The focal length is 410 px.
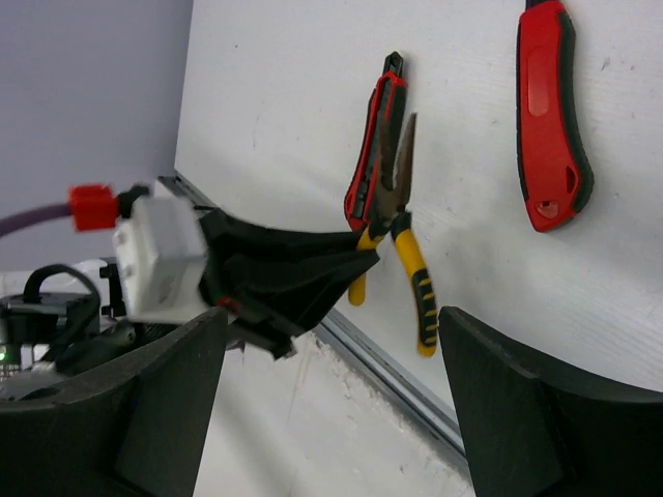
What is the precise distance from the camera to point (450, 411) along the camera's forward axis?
0.333 metres

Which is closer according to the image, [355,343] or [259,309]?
[259,309]

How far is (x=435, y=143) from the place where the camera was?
1.072ft

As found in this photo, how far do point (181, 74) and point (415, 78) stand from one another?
54.7 centimetres

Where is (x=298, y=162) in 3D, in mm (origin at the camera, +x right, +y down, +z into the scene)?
(-43, -101, 461)

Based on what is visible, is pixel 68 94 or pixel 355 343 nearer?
pixel 355 343

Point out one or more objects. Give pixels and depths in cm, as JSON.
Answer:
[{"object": "metal rail", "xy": [394, 368], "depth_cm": 37.5}]

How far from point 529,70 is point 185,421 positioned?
267mm

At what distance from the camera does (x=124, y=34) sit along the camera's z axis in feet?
2.128

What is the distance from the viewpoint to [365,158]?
364 mm

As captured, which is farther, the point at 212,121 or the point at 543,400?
the point at 212,121

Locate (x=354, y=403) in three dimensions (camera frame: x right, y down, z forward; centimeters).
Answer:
(1.8, 15.3, 40.8)

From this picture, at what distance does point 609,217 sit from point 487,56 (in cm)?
14.1

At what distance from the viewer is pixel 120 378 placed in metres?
0.082

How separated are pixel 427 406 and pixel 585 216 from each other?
199mm

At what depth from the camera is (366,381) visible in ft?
1.299

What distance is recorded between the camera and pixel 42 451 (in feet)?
0.184

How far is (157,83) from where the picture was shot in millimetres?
710
